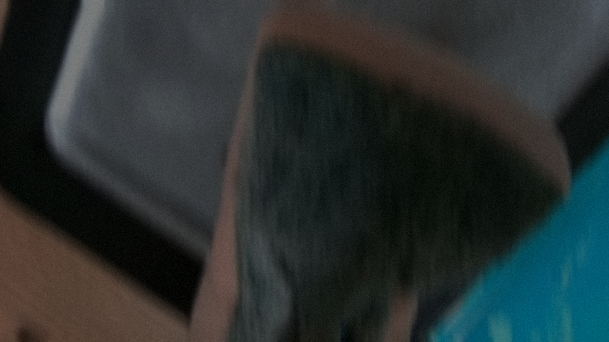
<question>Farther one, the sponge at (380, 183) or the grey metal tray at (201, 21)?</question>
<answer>the grey metal tray</answer>
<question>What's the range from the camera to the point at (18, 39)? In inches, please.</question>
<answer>8.0 inches</answer>
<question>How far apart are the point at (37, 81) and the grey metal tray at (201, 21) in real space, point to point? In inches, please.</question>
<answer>3.1 inches</answer>
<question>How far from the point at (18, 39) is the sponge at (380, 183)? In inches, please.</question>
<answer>6.7 inches</answer>
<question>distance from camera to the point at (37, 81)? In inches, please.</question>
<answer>8.9 inches</answer>
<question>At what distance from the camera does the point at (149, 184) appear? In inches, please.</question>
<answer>9.5 inches</answer>
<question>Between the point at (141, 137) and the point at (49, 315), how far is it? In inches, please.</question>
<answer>5.7 inches</answer>
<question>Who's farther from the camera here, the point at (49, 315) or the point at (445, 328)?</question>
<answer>the point at (49, 315)</answer>
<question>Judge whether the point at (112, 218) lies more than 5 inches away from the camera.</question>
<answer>yes</answer>
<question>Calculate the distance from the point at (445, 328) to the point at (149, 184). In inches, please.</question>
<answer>5.7 inches</answer>
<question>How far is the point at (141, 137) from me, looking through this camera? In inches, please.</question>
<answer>9.2 inches</answer>
